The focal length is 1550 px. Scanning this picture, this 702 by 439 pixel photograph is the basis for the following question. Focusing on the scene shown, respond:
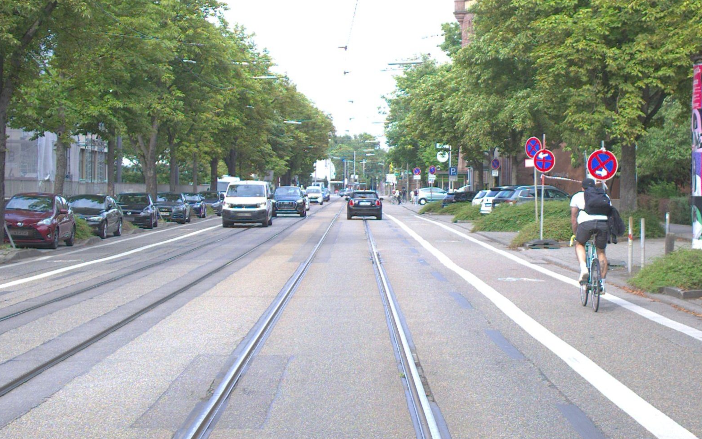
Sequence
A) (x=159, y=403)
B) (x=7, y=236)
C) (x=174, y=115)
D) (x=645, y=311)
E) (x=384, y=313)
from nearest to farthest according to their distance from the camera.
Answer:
(x=159, y=403) < (x=384, y=313) < (x=645, y=311) < (x=7, y=236) < (x=174, y=115)

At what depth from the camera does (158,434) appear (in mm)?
9539

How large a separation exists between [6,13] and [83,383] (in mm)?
22346

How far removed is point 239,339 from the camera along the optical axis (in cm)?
1542

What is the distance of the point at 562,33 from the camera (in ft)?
142

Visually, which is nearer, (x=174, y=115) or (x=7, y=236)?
(x=7, y=236)

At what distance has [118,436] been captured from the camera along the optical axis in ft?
30.7

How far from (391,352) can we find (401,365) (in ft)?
3.50

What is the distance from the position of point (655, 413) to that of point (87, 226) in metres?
34.9

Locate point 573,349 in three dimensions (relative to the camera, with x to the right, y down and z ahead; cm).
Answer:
(215, 125, 1501)

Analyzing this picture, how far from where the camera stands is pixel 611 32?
41.4 m

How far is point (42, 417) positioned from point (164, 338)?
533cm

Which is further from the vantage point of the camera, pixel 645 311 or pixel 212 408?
pixel 645 311

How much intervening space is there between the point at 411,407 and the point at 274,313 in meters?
7.95

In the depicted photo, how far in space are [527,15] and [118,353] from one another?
34685 mm

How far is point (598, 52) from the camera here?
41.2 m

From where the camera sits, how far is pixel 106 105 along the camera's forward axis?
2133 inches

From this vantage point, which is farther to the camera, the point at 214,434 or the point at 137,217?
the point at 137,217

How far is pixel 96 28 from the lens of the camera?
4031 centimetres

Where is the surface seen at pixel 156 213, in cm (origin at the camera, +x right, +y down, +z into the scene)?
(-770, -25, 6117)

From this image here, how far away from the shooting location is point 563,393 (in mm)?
11712

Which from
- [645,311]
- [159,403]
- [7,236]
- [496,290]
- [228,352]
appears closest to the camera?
[159,403]

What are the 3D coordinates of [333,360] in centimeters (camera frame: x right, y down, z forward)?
(-16, 123, 1369)
